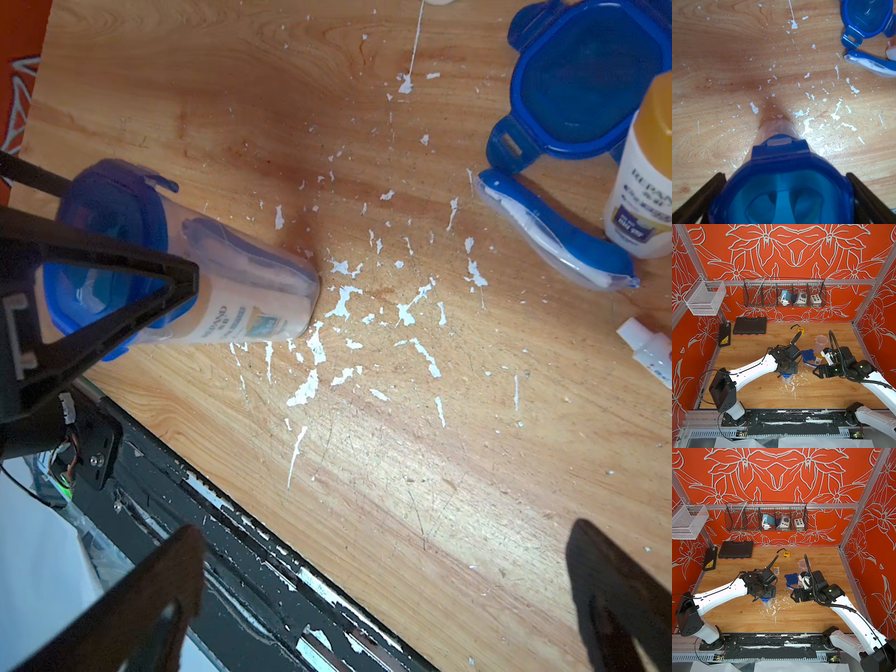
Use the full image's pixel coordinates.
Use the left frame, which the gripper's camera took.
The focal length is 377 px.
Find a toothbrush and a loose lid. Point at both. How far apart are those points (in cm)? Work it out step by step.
Toothbrush: pixel (553, 234), depth ~ 21.7 cm
Loose lid: pixel (582, 82), depth ~ 22.4 cm
Offset across the image ~ 8.8 cm
Depth offset = 22.4 - 21.7 = 0.7 cm
Total distance = sqrt(offset across the image**2 + depth offset**2) = sqrt(8.8**2 + 0.7**2) = 8.8 cm
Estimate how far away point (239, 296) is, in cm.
22.5
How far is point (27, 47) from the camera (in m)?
0.53
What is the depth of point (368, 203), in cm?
28.7
